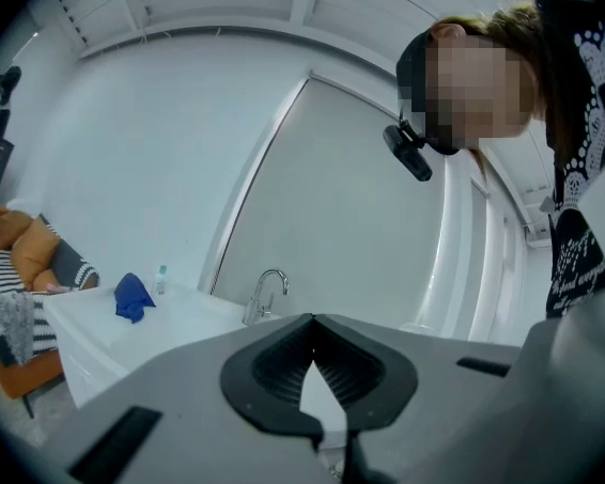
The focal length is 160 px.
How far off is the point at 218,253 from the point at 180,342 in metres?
0.502

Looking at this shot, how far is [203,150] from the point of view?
67.4 centimetres

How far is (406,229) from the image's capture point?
3.518 ft

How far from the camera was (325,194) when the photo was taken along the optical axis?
3.140 ft

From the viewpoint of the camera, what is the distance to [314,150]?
0.966 metres

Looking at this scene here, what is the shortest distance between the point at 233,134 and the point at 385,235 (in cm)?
110.9

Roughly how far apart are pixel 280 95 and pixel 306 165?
0.479m

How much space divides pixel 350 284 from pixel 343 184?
642mm

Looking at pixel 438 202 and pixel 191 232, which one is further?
pixel 438 202

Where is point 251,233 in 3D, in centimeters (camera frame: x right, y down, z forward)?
(-27.7, -4.6, 86.2)

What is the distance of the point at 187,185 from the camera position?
25.69 inches

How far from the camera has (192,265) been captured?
25.23 inches

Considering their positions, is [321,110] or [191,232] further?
[321,110]

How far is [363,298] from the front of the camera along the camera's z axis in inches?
38.14

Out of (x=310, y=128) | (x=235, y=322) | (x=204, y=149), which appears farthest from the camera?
(x=310, y=128)

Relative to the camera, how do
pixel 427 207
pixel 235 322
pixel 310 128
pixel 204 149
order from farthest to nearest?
pixel 427 207 > pixel 310 128 > pixel 204 149 > pixel 235 322

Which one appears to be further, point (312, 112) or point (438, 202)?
point (438, 202)

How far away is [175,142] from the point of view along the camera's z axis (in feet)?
2.124

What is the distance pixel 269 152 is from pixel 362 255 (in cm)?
87.6

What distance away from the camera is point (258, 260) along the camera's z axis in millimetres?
858

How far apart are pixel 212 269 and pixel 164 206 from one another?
38.9 cm

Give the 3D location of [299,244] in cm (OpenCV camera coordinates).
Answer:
(-1.6, 1.2, 90.8)

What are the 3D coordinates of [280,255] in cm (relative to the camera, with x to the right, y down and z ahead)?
(-12.1, 7.7, 88.2)
